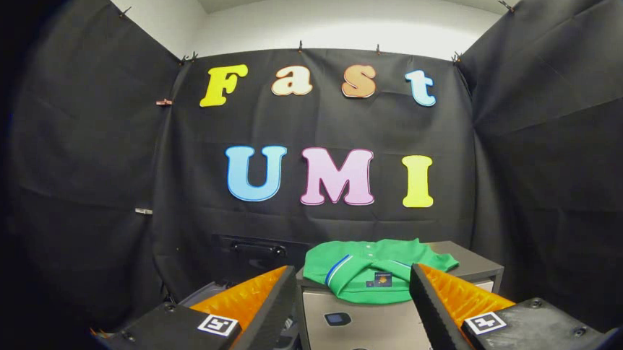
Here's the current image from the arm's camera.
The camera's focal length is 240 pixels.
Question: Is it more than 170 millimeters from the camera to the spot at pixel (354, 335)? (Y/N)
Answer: Y

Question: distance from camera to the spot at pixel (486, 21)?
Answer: It's 1302 millimeters away.

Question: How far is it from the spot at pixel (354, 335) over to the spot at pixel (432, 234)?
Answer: About 827 millimeters apart.

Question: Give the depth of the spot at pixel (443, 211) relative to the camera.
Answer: 1021 millimeters, roughly.

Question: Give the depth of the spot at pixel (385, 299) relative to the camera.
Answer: Looks like 322 millimeters.

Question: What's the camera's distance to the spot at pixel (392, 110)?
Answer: Depth: 1178 millimeters.

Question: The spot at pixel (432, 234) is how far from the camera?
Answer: It's roughly 1010 millimeters from the lens.

